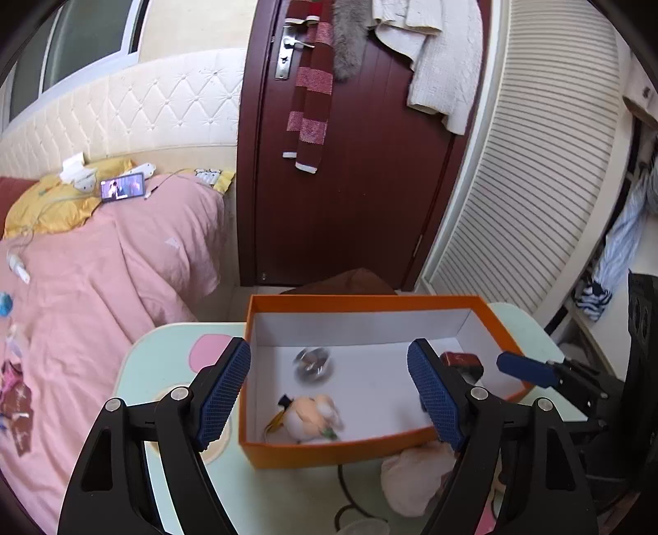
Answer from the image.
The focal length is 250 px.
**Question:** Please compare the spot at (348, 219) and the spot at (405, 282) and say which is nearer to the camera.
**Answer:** the spot at (348, 219)

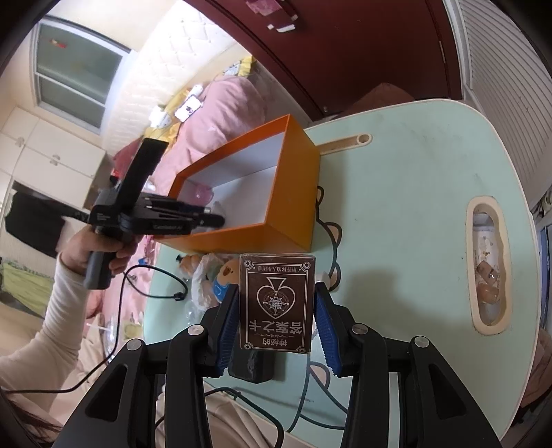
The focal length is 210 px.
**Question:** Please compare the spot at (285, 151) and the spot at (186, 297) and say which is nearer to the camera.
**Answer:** the spot at (285, 151)

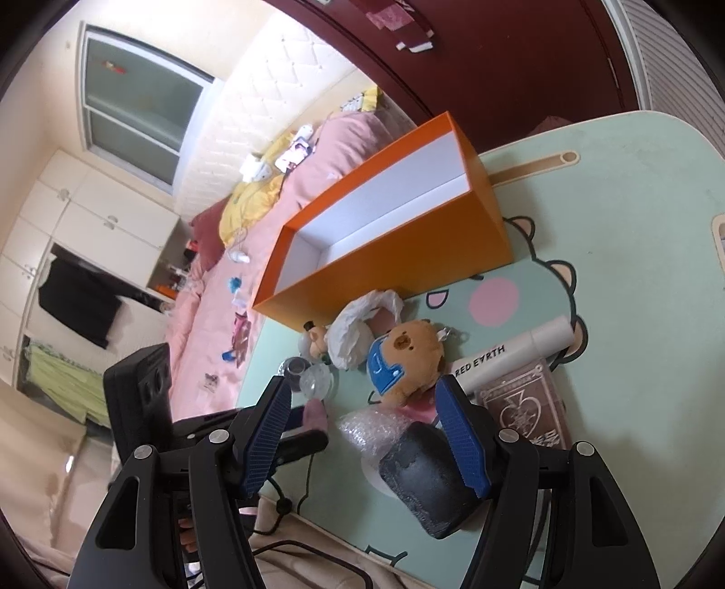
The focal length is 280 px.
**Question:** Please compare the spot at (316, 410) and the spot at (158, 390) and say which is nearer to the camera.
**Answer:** the spot at (158, 390)

